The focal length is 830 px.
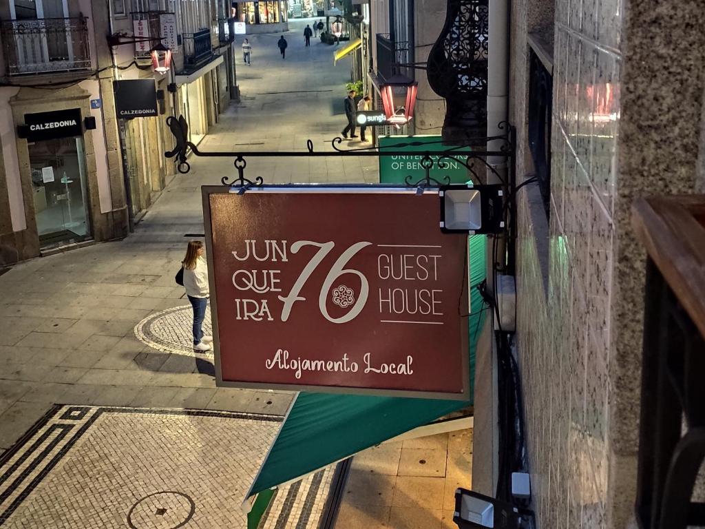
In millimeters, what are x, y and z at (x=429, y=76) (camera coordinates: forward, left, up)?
(7297, -677, 1654)

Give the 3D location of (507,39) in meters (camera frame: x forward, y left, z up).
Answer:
(5.85, -1.10, 1.59)

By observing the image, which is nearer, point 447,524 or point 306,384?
point 306,384

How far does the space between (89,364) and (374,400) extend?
242 inches

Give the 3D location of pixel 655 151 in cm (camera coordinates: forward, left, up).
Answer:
(137, -50, 19)

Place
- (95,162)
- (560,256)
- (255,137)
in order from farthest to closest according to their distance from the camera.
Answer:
1. (255,137)
2. (95,162)
3. (560,256)

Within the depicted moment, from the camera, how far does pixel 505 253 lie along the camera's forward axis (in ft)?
19.6

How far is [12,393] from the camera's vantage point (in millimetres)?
10477

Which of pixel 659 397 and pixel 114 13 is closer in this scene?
pixel 659 397

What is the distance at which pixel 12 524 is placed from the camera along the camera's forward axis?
7836mm

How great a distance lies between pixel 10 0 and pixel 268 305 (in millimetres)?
13092

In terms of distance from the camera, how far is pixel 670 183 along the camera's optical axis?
1391 millimetres

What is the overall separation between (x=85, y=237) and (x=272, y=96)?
22.9 m

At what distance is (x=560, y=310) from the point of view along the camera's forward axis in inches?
91.0

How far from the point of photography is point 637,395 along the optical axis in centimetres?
143

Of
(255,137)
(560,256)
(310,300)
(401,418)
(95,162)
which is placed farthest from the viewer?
(255,137)

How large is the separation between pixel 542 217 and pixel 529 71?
121 centimetres

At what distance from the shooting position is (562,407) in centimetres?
224

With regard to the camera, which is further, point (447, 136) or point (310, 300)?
point (447, 136)

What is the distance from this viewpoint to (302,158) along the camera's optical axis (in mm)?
24453

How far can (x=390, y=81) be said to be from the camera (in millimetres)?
14133

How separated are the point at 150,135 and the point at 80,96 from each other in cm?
442

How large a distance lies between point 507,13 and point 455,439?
501 cm
